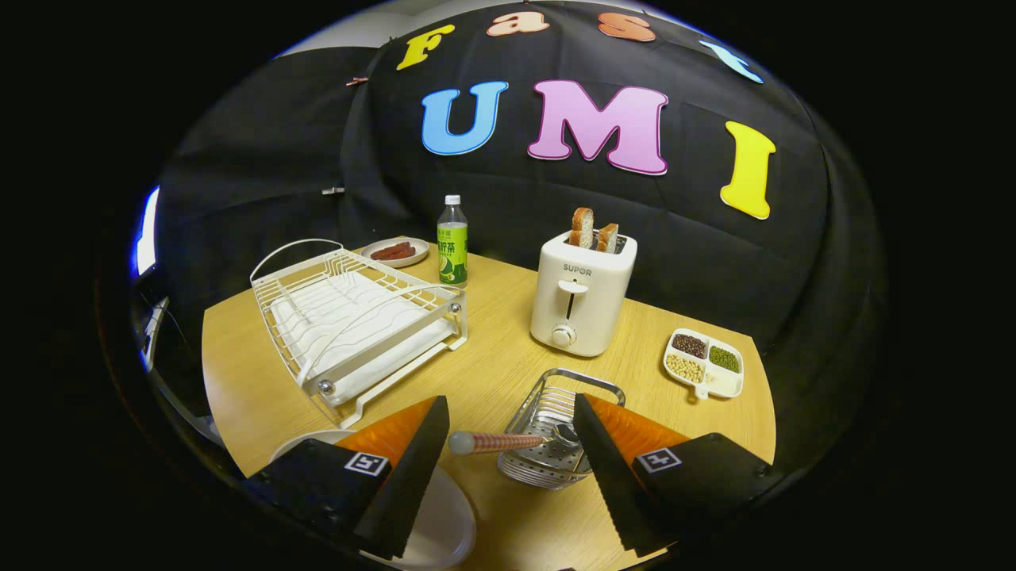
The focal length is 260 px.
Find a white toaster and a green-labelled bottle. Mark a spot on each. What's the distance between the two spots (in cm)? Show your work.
White toaster: at (583, 276), depth ≈ 30.9 cm
Green-labelled bottle: at (453, 243), depth ≈ 47.5 cm
Offset across the image ≈ 21.9 cm
Depth offset = 47.5 - 30.9 = 16.6 cm
Straight-line distance = √(offset across the image² + depth offset²) = √(21.9² + 16.6²) = 27.5 cm
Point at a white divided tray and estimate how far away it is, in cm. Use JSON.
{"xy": [721, 383], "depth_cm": 28.0}
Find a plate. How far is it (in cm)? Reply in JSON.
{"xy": [417, 243], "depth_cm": 72.7}
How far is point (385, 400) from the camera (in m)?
0.26
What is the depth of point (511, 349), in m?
0.38
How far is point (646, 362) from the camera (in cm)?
36.1
